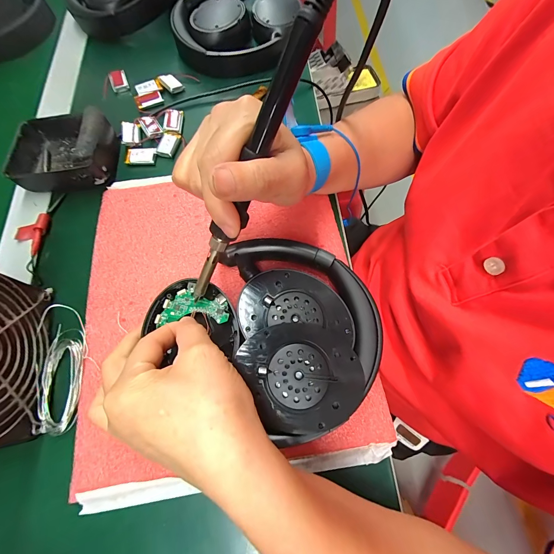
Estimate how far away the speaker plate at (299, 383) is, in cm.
19.1
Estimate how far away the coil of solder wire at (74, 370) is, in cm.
22.2
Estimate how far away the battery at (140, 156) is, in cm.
30.6
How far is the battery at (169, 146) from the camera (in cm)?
31.2
